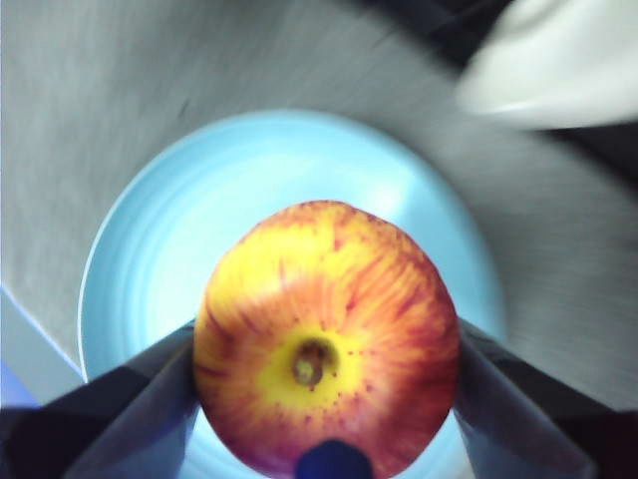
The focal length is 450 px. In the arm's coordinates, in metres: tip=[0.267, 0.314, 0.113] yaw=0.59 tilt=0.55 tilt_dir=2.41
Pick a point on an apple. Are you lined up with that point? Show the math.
Apple: at (328, 334)
Spot straight below the gripper: (326, 324)
Gap right in the image ≈ 0.007 m
Gap up in the image ≈ -0.001 m
Image right, in the arm's axes = (cos(yaw), sin(yaw)) = (cos(0.59), sin(0.59)) = (0.831, 0.556)
Image up, in the arm's axes = (-sin(yaw), cos(yaw)) = (-0.556, 0.831)
Move = gap right × image right + gap up × image up = 0.007 × (0.831, 0.556) + (-0.001) × (-0.556, 0.831) = (0.006, 0.003) m
Goal = tip + move = (0.267, 0.314) + (0.006, 0.003) = (0.273, 0.317) m
Length of the move = √(0.006² + 0.003²) = 0.007 m
Lined up (within 0.02 m)? 0.007 < 0.02, so yes
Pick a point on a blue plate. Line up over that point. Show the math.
Blue plate: at (151, 259)
Spot straight below the gripper: (326, 324)
Gap right in the image ≈ -0.108 m
Gap up in the image ≈ 0.030 m
Image right, in the arm's axes = (cos(yaw), sin(yaw)) = (cos(0.59), sin(0.59)) = (0.831, 0.556)
Image up, in the arm's axes = (-sin(yaw), cos(yaw)) = (-0.556, 0.831)
Move = gap right × image right + gap up × image up = -0.108 × (0.831, 0.556) + 0.030 × (-0.556, 0.831) = (-0.106, -0.035) m
Goal = tip + move = (0.267, 0.314) + (-0.106, -0.035) = (0.161, 0.279) m
Length of the move = √((-0.106)² + (-0.035)²) = 0.112 m
Lined up to begin with (within 0.02 m)? 0.112 ≥ 0.02, so no
